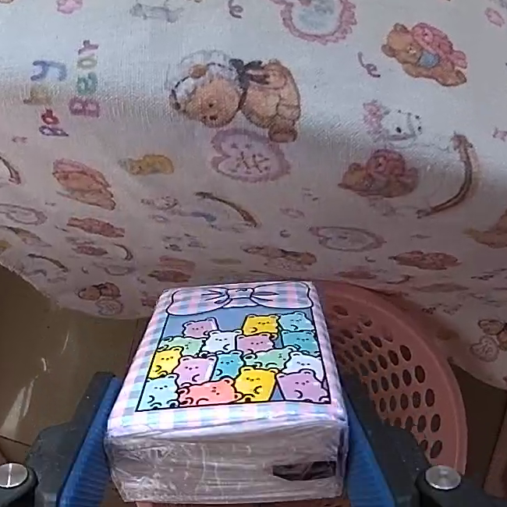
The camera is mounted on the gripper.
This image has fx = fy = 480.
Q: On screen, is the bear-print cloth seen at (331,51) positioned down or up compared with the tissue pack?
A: Up
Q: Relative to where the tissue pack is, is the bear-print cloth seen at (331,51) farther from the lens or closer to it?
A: Farther
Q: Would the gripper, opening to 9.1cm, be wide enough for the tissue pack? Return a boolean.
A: True
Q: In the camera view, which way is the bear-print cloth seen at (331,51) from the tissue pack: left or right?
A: Right
